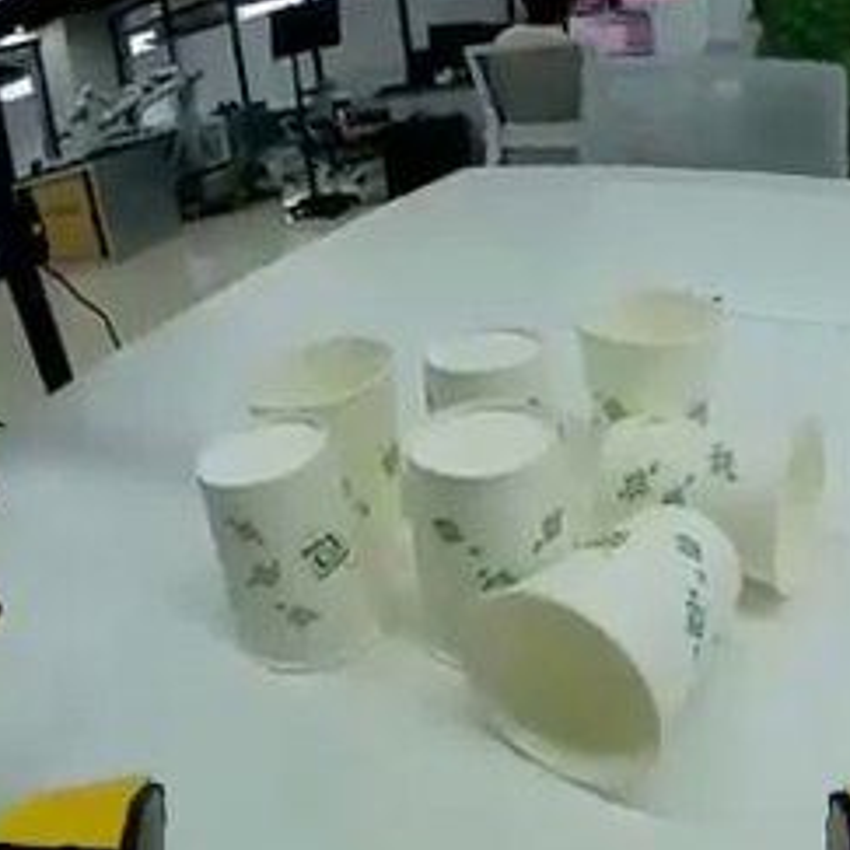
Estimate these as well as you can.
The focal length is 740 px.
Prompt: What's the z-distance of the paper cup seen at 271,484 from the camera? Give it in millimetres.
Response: 249 millimetres

